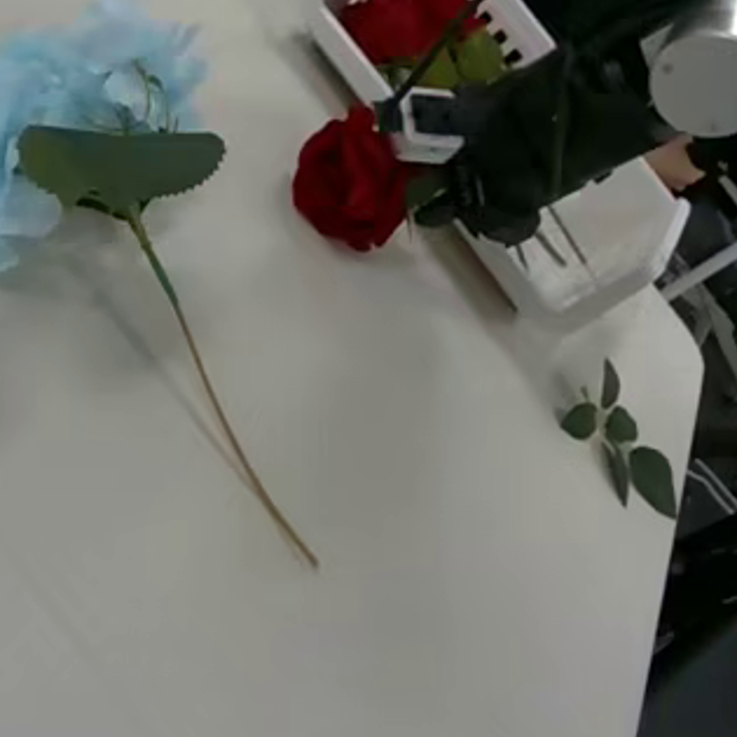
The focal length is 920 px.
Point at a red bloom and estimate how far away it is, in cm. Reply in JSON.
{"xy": [352, 183], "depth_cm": 60.3}
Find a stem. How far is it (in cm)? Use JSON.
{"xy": [298, 541], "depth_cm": 44.2}
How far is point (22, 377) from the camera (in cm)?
38.4
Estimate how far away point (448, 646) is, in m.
0.48
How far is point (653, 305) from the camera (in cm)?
106.7
